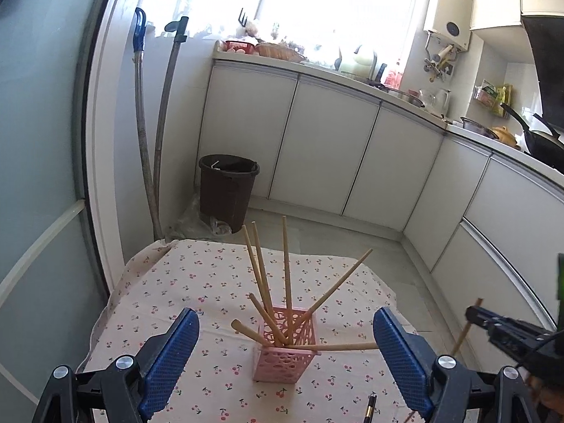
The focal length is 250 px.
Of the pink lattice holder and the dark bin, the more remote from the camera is the dark bin.
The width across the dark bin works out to 8.5 in.
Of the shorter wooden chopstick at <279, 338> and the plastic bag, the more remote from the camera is the plastic bag.
